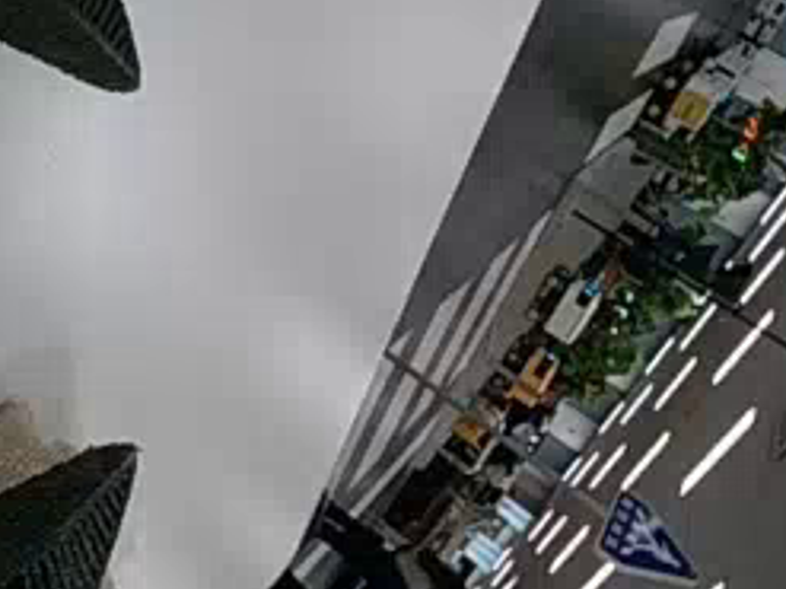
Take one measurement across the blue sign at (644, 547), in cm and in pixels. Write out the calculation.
Actual span ≈ 44.6 cm
Opposite edges: (611, 514), (681, 584)
Apparent span = sqrt((681 - 611)^2 + (584 - 514)^2) = 99 px
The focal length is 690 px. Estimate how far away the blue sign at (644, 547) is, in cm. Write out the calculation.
Depth = focal length * actual span / apparent span = 690 * 44.6 / 99 = 310.8 cm
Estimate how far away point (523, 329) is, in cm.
783.6
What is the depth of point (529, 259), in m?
6.353
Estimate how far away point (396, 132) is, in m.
0.430
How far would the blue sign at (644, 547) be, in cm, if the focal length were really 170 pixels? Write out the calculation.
Depth = focal length * actual span / apparent span = 170 * 44.6 / 99 = 76.6 cm
